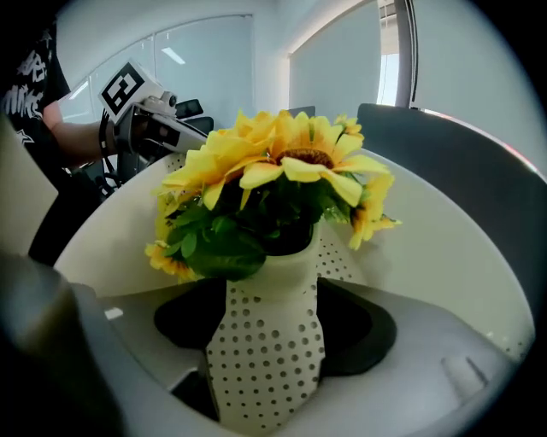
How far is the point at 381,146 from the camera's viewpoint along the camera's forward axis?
0.909 ft

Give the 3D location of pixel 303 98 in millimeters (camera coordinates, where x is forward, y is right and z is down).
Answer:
(925, 299, -1083)

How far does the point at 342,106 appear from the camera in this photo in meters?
0.56

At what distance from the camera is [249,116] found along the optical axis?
4.436 feet

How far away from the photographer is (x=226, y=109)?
127.2cm

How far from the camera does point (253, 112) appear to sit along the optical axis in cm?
132.1

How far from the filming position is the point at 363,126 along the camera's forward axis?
0.32 m

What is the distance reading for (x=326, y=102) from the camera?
0.68m

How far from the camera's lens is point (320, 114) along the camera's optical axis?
79.3 centimetres

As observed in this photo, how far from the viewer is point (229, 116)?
4.373 ft
